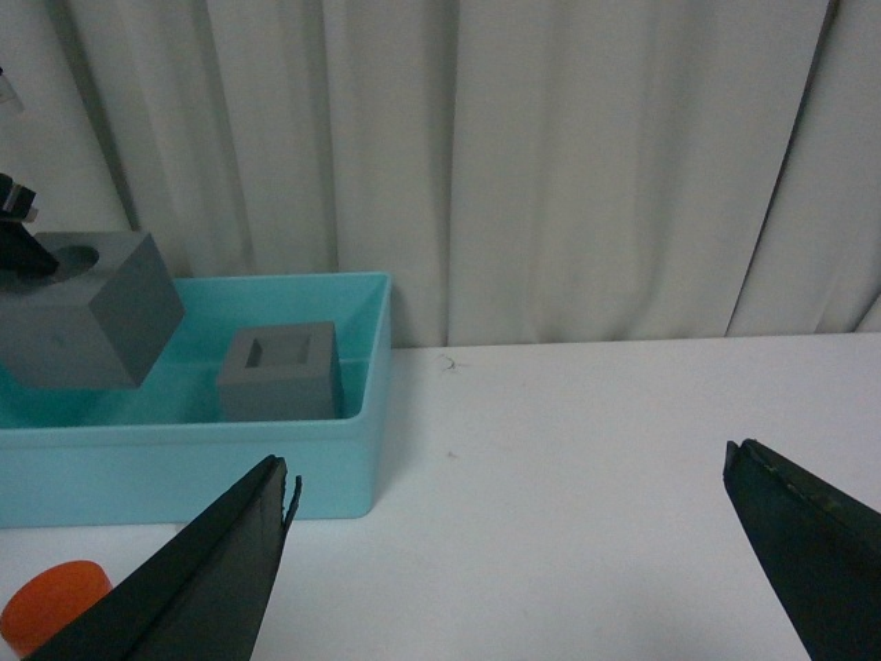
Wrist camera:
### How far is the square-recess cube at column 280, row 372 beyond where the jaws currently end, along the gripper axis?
28.7 centimeters

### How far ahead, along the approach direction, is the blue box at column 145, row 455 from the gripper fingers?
20.1 centimeters

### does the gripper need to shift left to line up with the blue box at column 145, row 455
yes

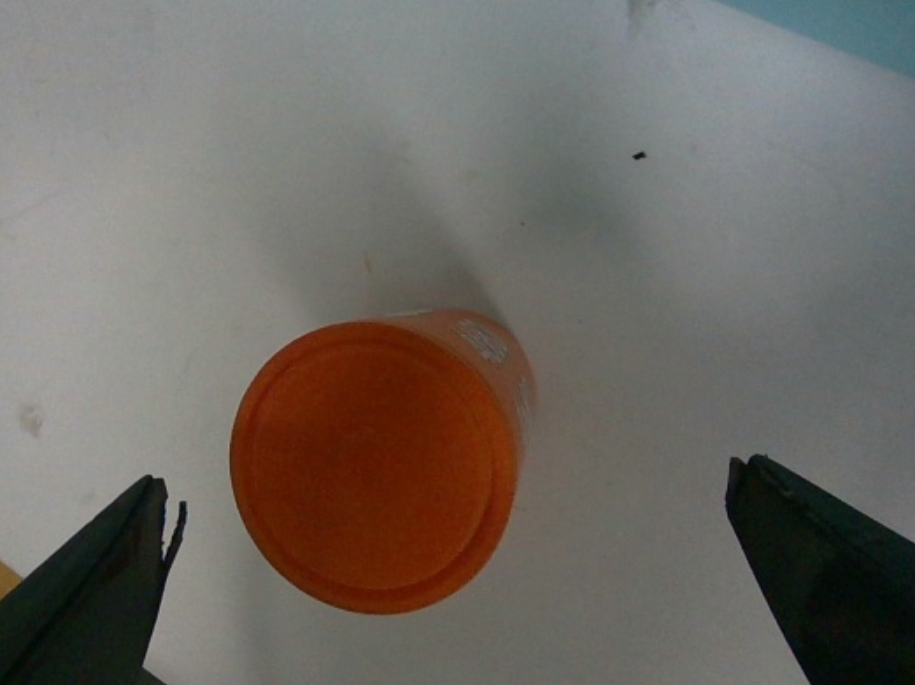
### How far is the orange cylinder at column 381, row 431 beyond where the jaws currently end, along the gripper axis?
0.7 centimeters

